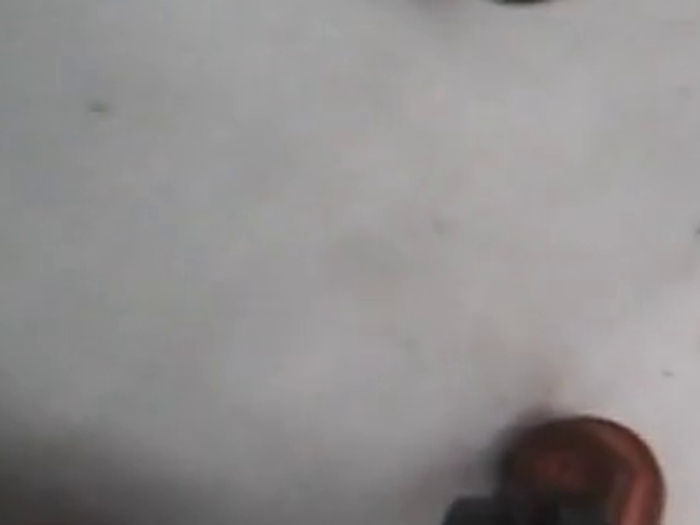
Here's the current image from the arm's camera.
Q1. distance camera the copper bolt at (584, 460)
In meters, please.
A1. Roughly 0.127 m from the viewpoint.

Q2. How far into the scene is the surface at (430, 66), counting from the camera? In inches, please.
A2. The surface at (430, 66) sits about 3.8 in away.

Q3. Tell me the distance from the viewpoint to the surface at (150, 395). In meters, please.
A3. Somewhere near 0.098 m.

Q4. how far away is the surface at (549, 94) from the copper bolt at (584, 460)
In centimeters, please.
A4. approx 4.4 cm

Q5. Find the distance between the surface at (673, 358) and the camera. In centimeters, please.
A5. It's 14.1 cm away.

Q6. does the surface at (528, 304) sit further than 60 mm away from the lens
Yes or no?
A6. Yes.

